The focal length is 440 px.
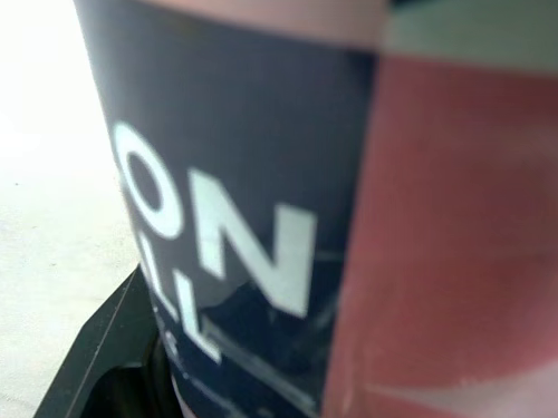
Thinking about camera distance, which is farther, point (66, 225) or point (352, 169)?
point (66, 225)

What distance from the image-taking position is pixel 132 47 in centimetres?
4.9

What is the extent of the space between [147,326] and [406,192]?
1.80 inches

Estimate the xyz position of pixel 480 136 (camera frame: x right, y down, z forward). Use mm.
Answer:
(20, -7, 42)

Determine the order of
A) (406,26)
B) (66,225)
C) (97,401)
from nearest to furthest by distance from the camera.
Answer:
(406,26) < (97,401) < (66,225)

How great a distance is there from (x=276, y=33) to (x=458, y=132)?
0.80 inches

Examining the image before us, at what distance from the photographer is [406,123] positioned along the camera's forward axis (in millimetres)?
42

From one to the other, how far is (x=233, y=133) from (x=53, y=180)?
116mm

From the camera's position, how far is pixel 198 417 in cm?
6.7

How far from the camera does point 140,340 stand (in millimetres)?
67

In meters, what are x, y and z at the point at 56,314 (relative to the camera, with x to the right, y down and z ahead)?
(-0.052, 0.025, 0.106)

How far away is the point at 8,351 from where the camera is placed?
100 mm

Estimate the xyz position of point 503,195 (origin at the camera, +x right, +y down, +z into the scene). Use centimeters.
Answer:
(2.3, -0.1, 4.4)

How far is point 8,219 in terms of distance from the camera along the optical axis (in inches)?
5.09

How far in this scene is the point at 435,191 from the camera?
44 mm

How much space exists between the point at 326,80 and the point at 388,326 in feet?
0.09

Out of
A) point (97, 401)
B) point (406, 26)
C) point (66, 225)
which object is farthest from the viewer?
point (66, 225)

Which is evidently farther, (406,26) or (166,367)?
(166,367)

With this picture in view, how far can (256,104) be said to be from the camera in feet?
0.15

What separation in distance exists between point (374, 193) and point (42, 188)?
4.91 inches

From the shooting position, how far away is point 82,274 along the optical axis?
115 mm

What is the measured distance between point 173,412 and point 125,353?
1.3 centimetres

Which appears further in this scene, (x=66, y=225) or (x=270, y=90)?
(x=66, y=225)
